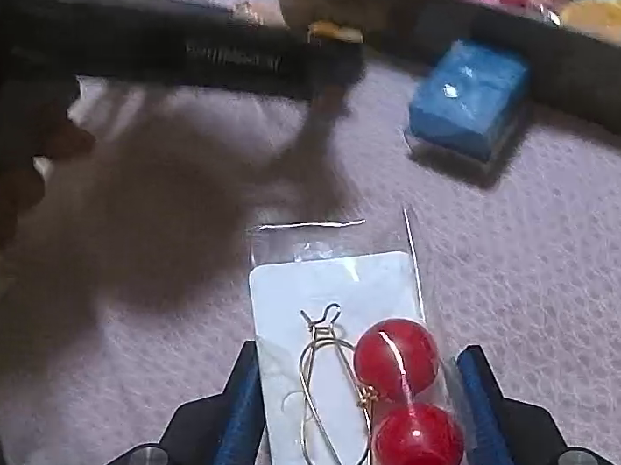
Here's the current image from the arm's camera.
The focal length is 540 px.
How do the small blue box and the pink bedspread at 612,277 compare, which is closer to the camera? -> the pink bedspread
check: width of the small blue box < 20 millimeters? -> no
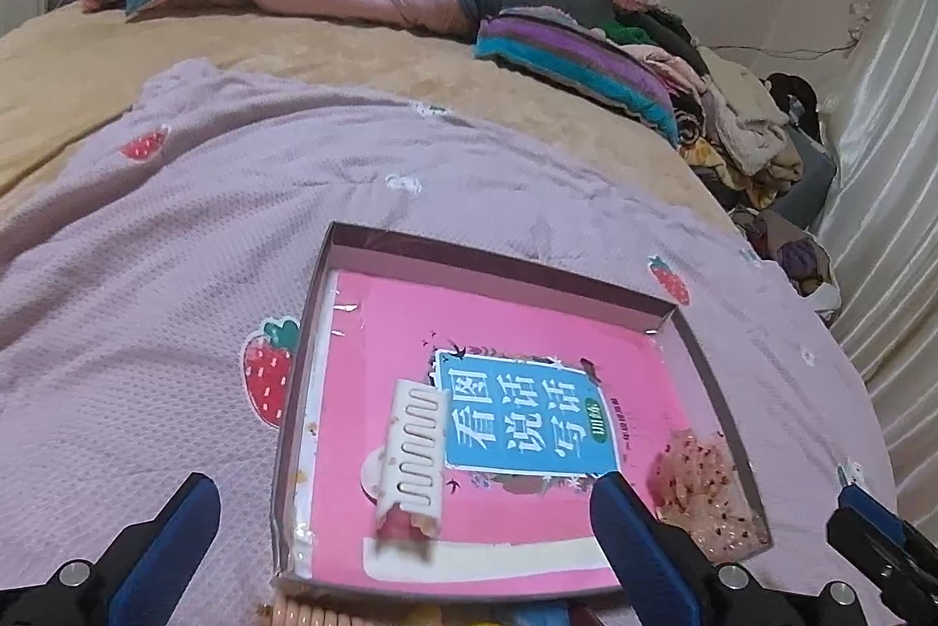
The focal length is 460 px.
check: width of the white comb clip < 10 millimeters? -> no
